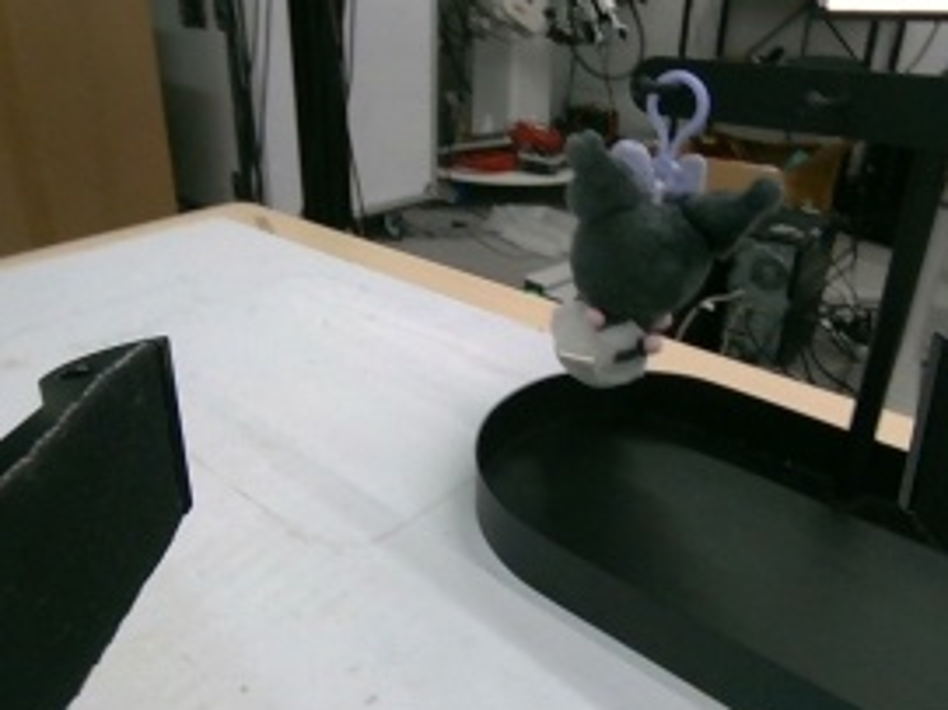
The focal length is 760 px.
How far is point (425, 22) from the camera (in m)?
2.668
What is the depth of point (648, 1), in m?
3.417
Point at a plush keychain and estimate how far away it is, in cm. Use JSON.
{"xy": [655, 232], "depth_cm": 33.5}
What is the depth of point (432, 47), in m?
2.730
